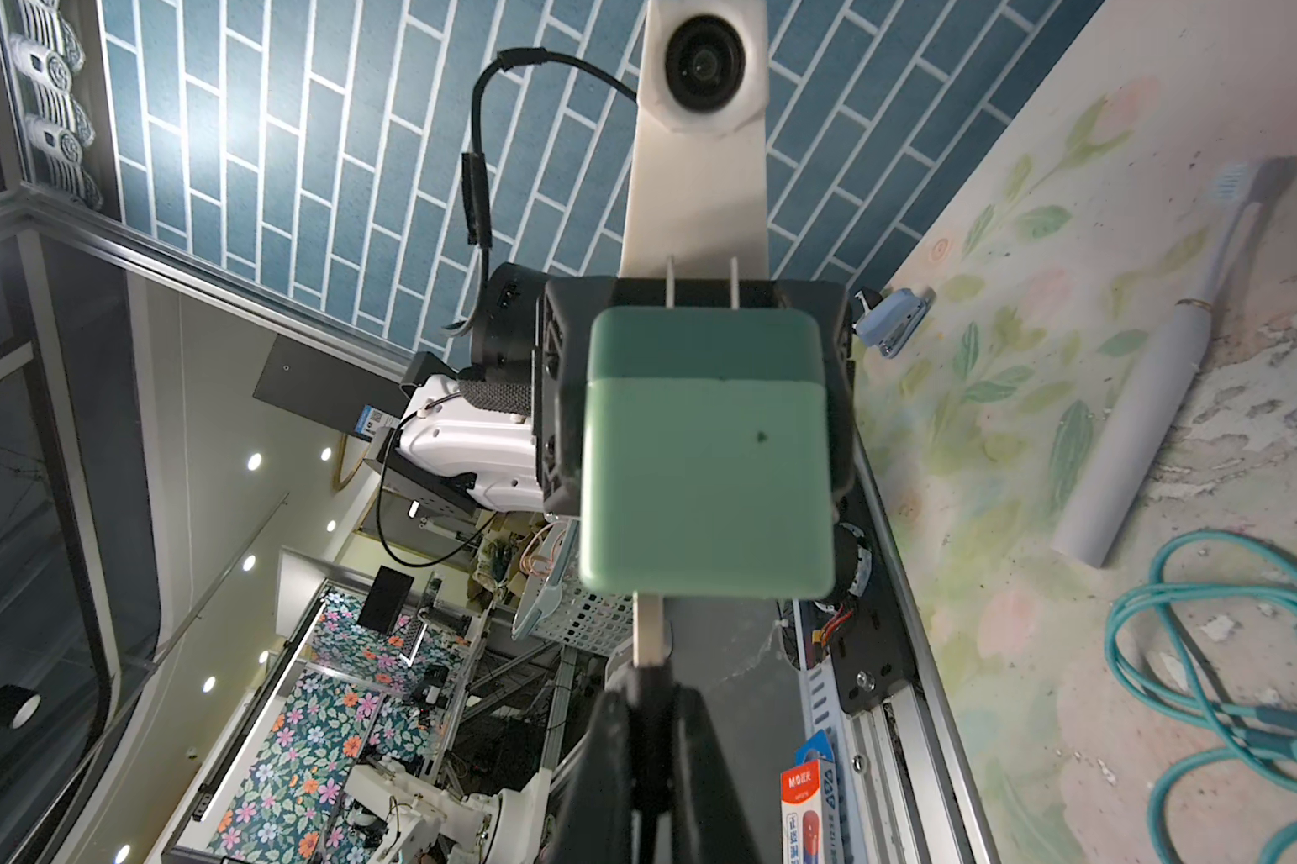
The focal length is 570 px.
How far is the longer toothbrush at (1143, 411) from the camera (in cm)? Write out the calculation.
Physical span: about 21.9 cm
Opposite edges: (1076, 559), (1258, 162)
Span in the image = sqrt((1258 - 1076)^2 + (559 - 162)^2) = 437 px
Depth = focal length * physical span / span in the image = 570 * 21.9 / 437 = 28.6 cm
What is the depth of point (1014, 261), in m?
0.439
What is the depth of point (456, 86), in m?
0.572
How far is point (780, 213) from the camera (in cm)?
61.6
